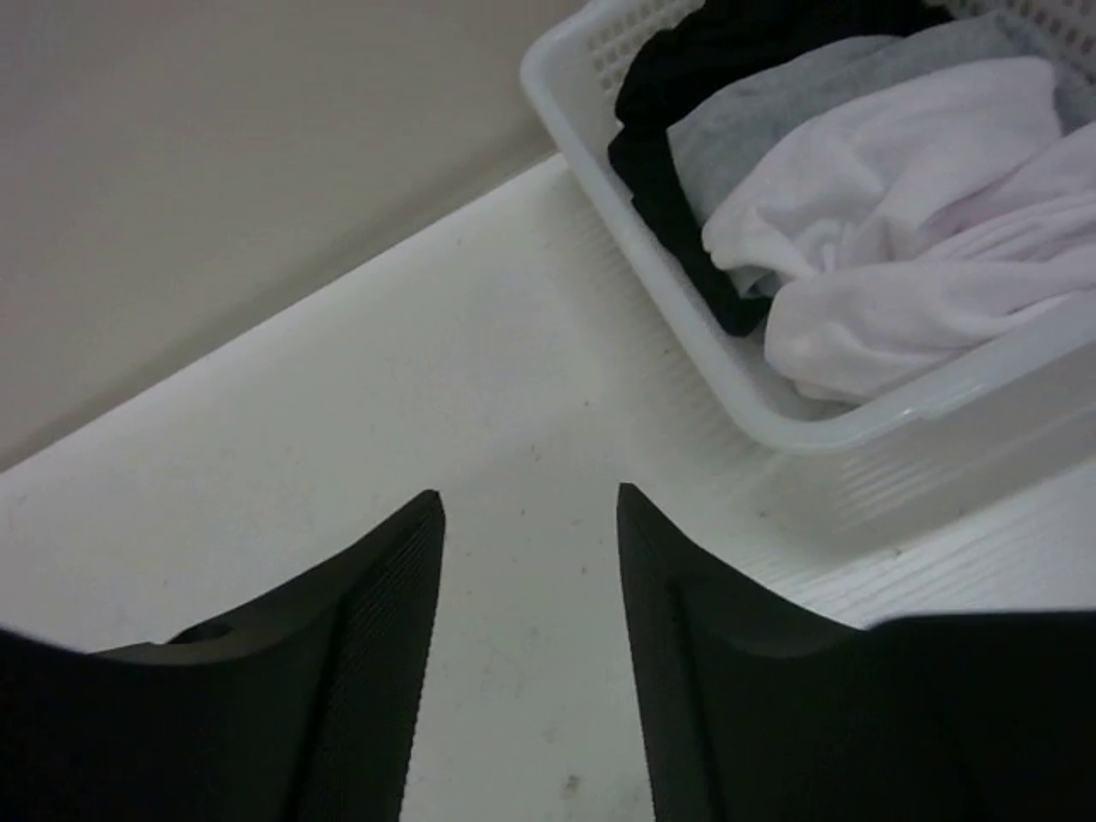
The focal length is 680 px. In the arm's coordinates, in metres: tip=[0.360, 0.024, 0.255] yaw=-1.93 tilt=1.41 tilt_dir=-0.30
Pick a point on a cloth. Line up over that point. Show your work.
Cloth: pixel (728, 41)
Where the gripper would land: (717, 670)
Error right in the picture ≈ 0.071 m
Error up in the picture ≈ 0.342 m
Picture right, in the arm's axes = (cos(yaw), sin(yaw)) = (cos(-1.93), sin(-1.93)) = (-0.352, -0.936)
Picture up, in the arm's axes = (-sin(yaw), cos(yaw)) = (0.936, -0.352)
Move = error right * picture right + error up * picture up = 0.071 * (-0.352, -0.936) + 0.342 * (0.936, -0.352) = (0.295, -0.187) m
New position = tip + move = (0.360, 0.024) + (0.295, -0.187) = (0.655, -0.163) m
Length of the move = sqrt(0.295^2 + (-0.187)^2) = 0.349 m
Lined up already (within 0.02 m)? 0.349 >= 0.02, so no
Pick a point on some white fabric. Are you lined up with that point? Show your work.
White fabric: pixel (922, 218)
Where the gripper would land: (717, 670)
Error right in the picture ≈ 0.130 m
Error up in the picture ≈ 0.160 m
Picture right, in the arm's axes = (cos(yaw), sin(yaw)) = (cos(-1.93), sin(-1.93)) = (-0.352, -0.936)
Picture up, in the arm's axes = (-sin(yaw), cos(yaw)) = (0.936, -0.352)
Move = error right * picture right + error up * picture up = 0.130 * (-0.352, -0.936) + 0.160 * (0.936, -0.352) = (0.104, -0.178) m
New position = tip + move = (0.360, 0.024) + (0.104, -0.178) = (0.464, -0.154) m
Length of the move = sqrt(0.104^2 + (-0.178)^2) = 0.206 m
Lined up (within 0.02 m)? 0.206 >= 0.02, so no
